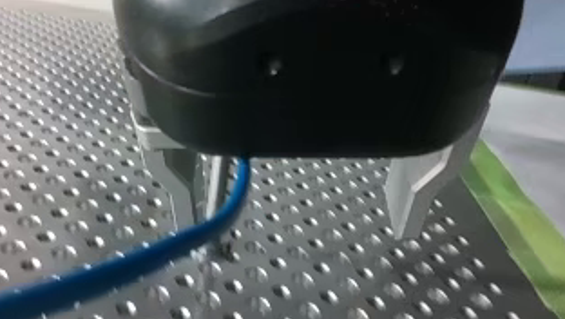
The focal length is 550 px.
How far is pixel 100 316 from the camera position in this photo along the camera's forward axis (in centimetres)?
19.2

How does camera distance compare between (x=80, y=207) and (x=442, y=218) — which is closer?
(x=80, y=207)

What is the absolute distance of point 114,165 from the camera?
299 millimetres

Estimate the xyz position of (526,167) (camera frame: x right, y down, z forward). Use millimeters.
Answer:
(182, 7, 423)

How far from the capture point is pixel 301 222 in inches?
10.98

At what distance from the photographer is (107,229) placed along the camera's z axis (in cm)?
24.2

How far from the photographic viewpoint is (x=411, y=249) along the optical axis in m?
0.279

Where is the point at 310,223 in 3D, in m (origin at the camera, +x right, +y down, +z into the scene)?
(0.015, 0.033, 0.284)

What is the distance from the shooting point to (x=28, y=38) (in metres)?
0.489

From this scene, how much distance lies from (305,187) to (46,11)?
41.8 cm

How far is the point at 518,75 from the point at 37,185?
62.7 cm

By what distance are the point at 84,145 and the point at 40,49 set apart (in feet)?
0.649

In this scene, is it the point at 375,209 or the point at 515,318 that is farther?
the point at 375,209

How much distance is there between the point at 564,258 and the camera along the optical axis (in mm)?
297

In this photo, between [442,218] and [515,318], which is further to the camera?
[442,218]

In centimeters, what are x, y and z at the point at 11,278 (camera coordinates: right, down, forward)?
(-10.2, 4.5, 20.1)

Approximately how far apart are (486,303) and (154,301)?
0.144 m

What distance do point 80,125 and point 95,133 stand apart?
0.58 inches

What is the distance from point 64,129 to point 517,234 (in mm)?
269

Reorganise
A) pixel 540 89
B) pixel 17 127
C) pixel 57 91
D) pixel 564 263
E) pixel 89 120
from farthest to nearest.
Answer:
pixel 540 89 > pixel 57 91 > pixel 89 120 > pixel 17 127 > pixel 564 263

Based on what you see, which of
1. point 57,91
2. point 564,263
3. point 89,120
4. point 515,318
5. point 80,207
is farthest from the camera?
point 57,91

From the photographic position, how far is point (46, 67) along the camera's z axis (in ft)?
1.401

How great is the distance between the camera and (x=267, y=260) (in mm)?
243
